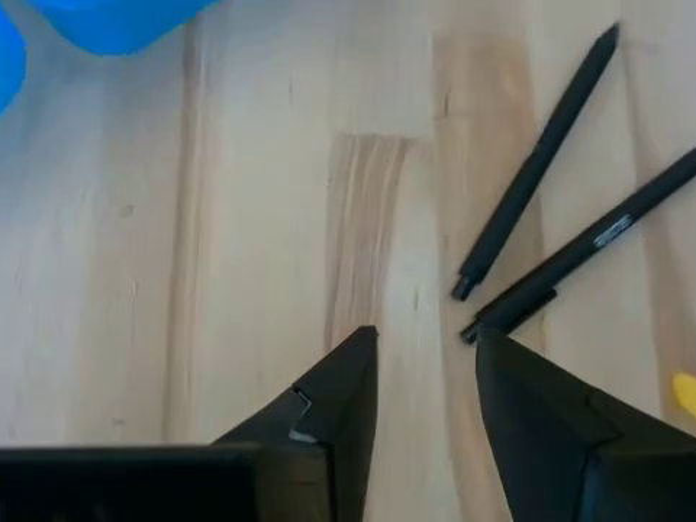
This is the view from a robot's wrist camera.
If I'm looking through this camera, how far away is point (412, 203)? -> around 18.8 centimeters
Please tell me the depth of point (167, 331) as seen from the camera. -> around 17.6 centimeters
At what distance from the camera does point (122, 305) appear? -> around 17.7 centimeters
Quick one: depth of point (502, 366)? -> around 8.3 centimeters
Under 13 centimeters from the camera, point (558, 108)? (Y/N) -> N
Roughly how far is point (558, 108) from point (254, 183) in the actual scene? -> around 13.1 centimeters
